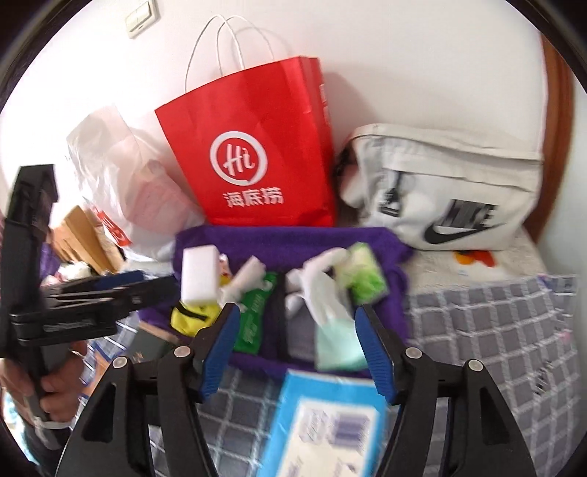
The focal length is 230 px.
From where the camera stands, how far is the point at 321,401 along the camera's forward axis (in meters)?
0.151

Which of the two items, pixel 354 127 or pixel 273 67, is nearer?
pixel 273 67

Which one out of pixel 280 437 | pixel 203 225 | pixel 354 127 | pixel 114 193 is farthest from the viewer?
pixel 203 225

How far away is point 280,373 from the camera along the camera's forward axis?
200 millimetres

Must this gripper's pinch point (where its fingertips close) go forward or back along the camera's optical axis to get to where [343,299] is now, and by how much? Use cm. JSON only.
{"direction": "forward", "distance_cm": 11.9}

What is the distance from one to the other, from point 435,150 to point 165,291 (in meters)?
0.321

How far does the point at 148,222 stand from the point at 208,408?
0.304 meters

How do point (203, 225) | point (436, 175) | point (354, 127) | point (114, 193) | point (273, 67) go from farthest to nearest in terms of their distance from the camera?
point (203, 225) > point (354, 127) > point (114, 193) > point (436, 175) > point (273, 67)

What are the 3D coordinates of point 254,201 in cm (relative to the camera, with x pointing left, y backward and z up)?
(6.6, -33.4, 7.3)

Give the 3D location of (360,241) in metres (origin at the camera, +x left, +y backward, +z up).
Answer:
(-0.088, -0.313, 0.012)

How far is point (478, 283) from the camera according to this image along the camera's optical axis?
24.4 cm

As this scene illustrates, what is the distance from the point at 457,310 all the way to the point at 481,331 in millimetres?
47

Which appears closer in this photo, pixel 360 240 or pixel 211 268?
pixel 211 268

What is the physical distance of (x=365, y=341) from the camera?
0.095 metres

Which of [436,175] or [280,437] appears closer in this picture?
[280,437]

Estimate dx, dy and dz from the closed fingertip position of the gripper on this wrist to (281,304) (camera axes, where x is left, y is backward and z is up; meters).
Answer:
(0.022, -0.156, -0.034)

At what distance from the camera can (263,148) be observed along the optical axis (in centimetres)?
26.6

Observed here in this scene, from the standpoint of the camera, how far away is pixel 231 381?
0.741 ft

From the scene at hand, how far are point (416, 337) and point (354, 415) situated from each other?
12.8 centimetres

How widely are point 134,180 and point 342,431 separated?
42.7 cm

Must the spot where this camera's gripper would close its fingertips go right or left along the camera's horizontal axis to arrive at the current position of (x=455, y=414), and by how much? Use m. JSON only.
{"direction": "right", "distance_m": 0.054}

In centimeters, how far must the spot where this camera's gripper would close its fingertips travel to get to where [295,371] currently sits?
8.4

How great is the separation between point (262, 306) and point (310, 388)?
0.478 ft

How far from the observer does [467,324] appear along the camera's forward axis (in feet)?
0.697

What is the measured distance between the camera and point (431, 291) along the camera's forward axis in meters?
0.258

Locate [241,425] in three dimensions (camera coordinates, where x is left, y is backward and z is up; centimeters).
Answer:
(6.2, -18.6, -19.2)

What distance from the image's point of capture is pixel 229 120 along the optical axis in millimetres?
243
